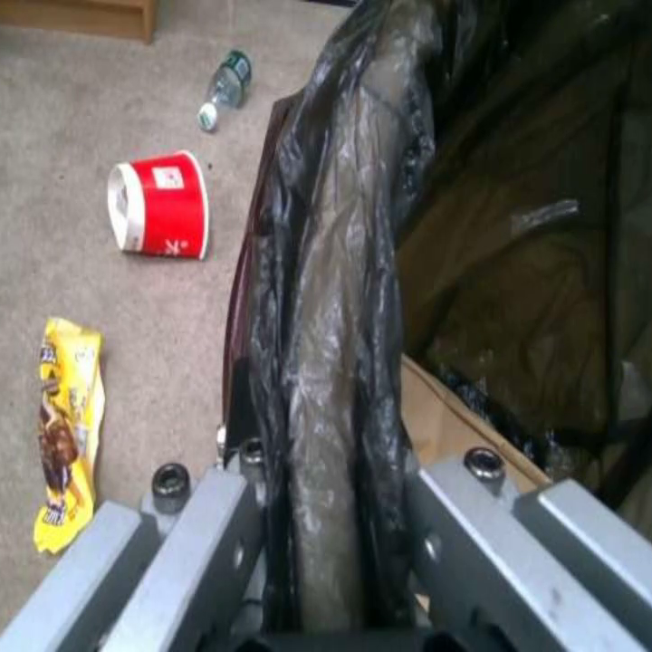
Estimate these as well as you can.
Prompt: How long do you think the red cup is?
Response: 14.0 cm

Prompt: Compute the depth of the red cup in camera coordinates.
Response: 57.9 cm

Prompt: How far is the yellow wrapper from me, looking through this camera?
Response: 44.6 cm

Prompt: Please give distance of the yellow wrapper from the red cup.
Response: 24.3 cm

